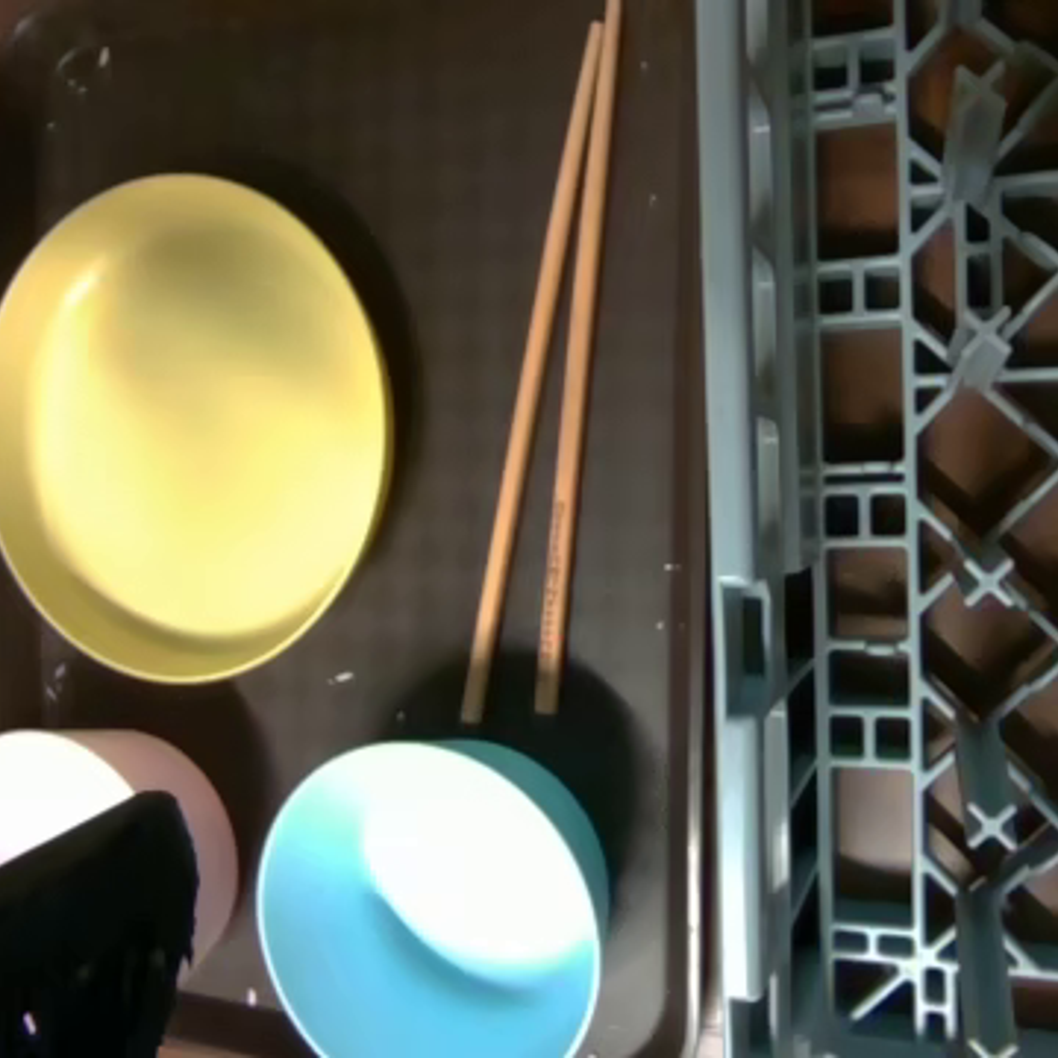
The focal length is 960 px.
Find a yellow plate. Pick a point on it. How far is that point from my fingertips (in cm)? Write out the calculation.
Where the fingertips would meet: pixel (641, 874), depth: about 9.5 cm
Yellow plate: pixel (186, 407), depth: about 36.5 cm
Forward = object depth - fingertip depth = 36.5 - 9.5 = 27.0 cm
Right of the fingertips: about -17.6 cm
Down from the fingertips: about -8.0 cm
Distance = sqrt(forward^2 + right^2 + down^2) = sqrt(27.0^2 + (-17.6)^2 + (-8.0)^2) = 33.2 cm
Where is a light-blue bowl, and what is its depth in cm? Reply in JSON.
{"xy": [433, 865], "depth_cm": 34.0}
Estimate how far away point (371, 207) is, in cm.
34.1
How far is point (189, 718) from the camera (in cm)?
37.3
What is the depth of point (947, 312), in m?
0.281
